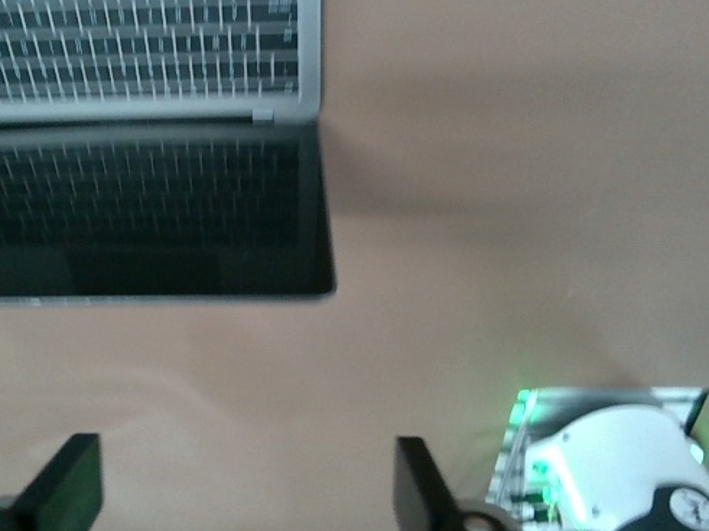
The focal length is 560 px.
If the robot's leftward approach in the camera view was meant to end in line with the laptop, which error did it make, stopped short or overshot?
Stopped short.
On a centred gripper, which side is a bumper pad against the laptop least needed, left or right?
Right.
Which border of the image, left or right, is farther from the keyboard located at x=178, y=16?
Right.
